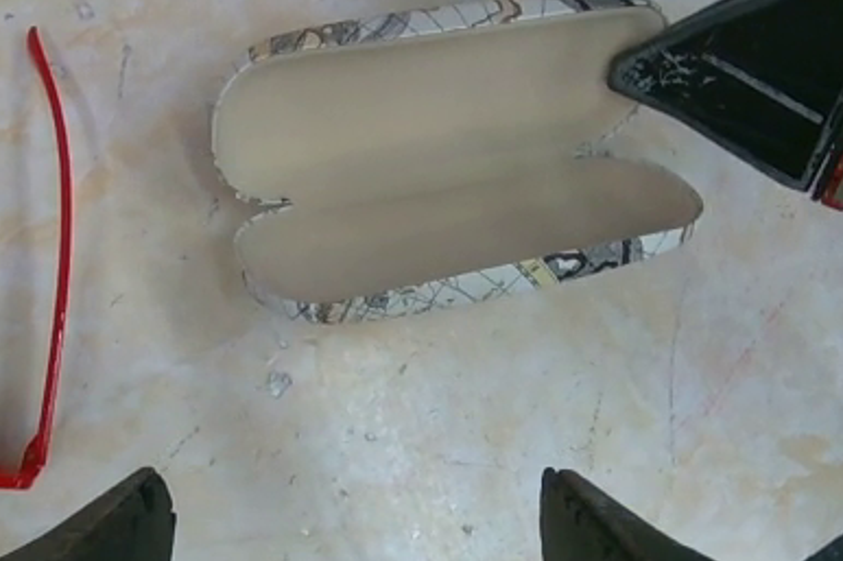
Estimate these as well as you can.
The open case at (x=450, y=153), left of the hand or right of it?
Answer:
Right
